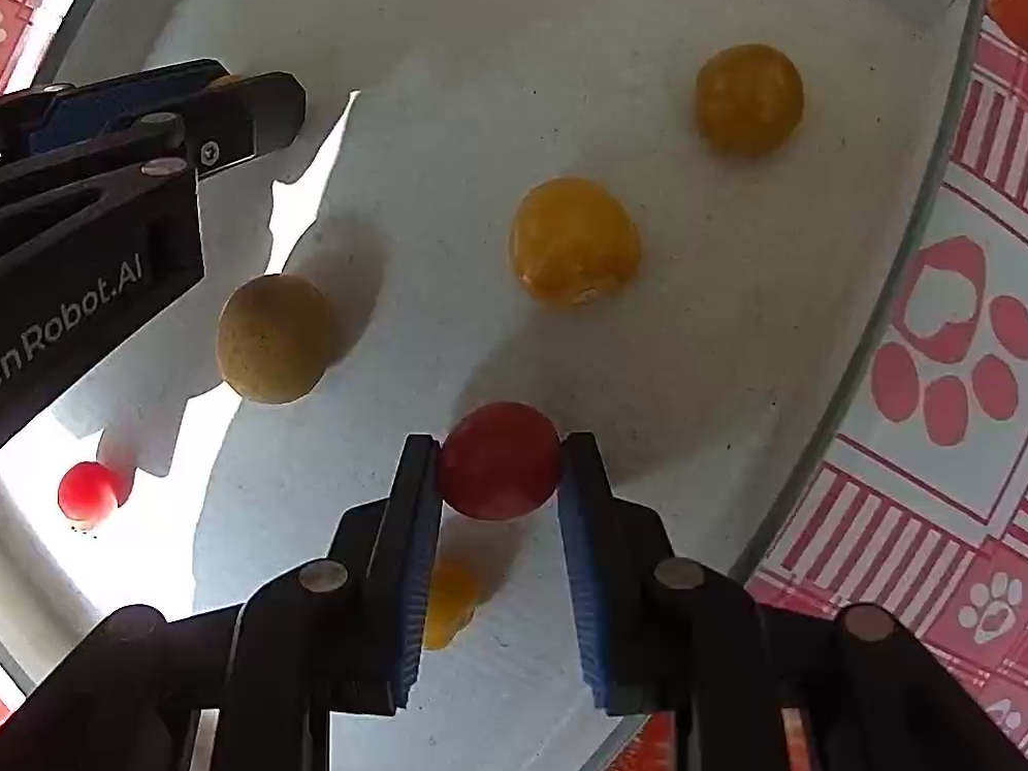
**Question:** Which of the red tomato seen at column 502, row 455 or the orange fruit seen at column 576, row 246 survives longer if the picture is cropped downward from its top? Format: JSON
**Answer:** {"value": "the red tomato"}

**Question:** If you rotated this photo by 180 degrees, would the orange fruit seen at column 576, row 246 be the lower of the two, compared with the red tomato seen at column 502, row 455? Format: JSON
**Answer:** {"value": "yes"}

